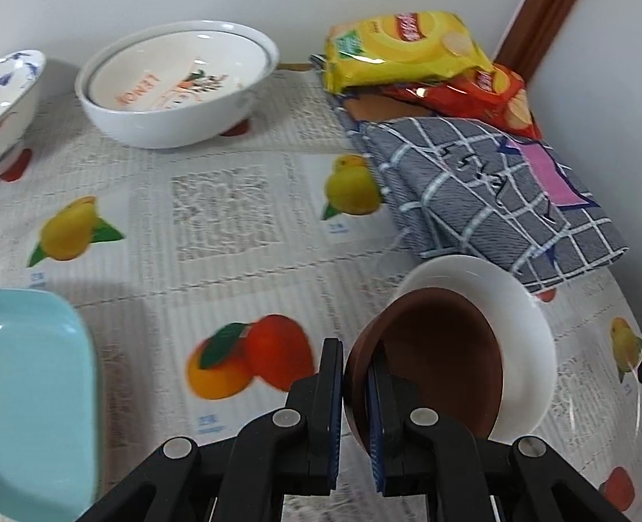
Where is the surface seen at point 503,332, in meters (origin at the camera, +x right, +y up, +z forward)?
(0.123, -0.049, 0.213)

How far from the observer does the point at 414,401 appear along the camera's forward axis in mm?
81

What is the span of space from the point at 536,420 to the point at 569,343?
144 mm

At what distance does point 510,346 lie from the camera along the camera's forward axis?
20.8 cm

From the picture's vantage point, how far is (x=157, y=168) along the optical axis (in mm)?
269

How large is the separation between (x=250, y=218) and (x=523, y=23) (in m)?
0.548

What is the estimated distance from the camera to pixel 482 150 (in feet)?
0.991

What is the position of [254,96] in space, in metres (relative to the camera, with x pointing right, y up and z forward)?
(-0.058, 0.137, 0.267)

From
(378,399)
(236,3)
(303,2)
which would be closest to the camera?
(378,399)

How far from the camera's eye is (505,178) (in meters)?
0.307

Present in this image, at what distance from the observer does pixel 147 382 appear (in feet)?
0.627

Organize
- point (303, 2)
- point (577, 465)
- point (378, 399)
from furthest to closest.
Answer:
point (303, 2) → point (577, 465) → point (378, 399)

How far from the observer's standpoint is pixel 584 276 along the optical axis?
0.305m

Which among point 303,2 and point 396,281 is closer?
point 396,281

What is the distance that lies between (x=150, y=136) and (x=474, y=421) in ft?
0.929

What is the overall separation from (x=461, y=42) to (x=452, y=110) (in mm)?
88

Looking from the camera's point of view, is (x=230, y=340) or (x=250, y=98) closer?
(x=230, y=340)

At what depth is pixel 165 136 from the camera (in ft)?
0.828

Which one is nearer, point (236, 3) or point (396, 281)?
point (396, 281)

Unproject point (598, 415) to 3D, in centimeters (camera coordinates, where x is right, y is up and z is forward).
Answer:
(24.9, -14.4, 22.2)

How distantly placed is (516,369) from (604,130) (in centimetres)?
43.9

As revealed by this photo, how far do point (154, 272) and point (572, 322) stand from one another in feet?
1.195

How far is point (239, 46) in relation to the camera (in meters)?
0.320
